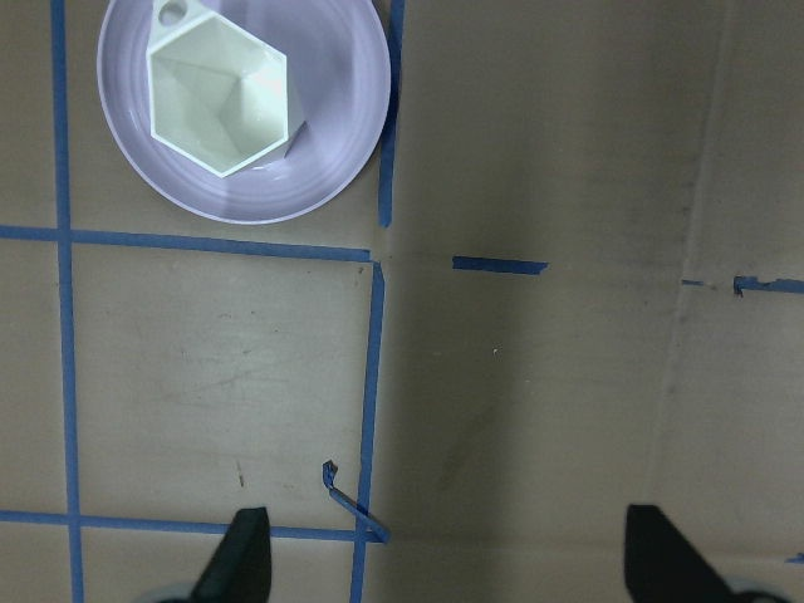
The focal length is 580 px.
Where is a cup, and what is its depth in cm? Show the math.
Position in the image: (221, 97)
Opposite edges: (149, 91), (287, 82)
Apparent size = sqrt((287 - 149)^2 + (91 - 82)^2) = 138 px
True size ≈ 9.2 cm
Depth = focal length * true size / apparent size = 580 * 9.2 / 138 = 38.7 cm
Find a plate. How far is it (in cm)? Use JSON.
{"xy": [338, 137], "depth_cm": 42.1}
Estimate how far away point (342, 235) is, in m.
0.443
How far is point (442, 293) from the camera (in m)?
0.455
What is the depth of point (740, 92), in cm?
42.9
